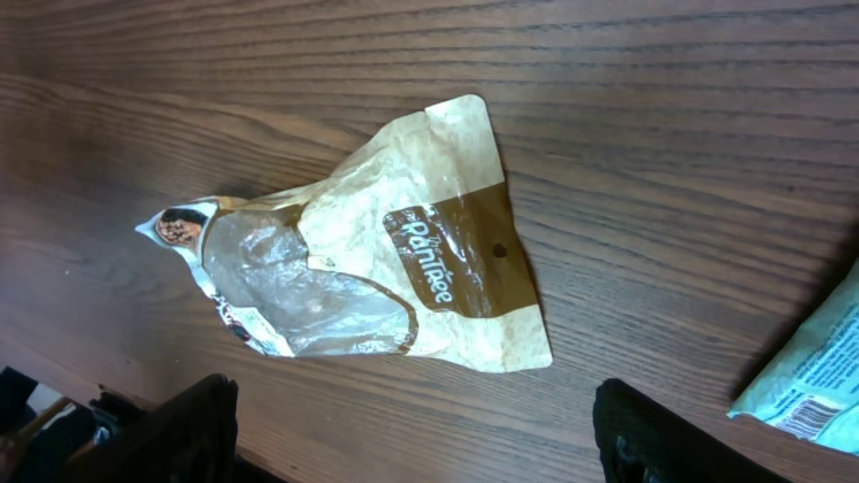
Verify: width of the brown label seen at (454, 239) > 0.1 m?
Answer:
no
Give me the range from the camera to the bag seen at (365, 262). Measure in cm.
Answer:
23.3 cm
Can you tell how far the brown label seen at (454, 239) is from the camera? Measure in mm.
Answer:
217 mm
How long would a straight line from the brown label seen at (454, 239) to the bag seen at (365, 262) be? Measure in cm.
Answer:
5.0 cm
